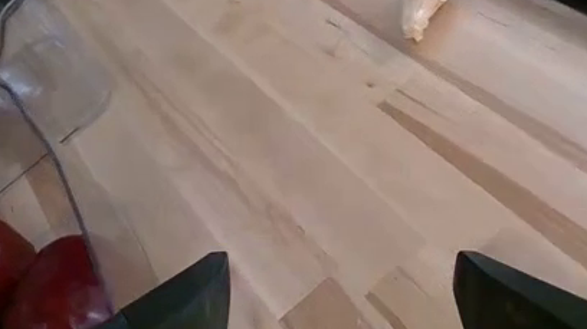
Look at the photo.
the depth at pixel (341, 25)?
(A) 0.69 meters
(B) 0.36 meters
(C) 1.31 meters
(B) 0.36 meters
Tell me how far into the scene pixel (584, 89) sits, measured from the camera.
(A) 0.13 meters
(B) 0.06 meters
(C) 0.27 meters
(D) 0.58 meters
(C) 0.27 meters
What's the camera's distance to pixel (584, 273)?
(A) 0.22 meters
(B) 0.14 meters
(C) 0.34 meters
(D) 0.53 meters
(A) 0.22 meters
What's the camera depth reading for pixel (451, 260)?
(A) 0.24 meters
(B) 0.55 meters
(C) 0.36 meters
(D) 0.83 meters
(A) 0.24 meters
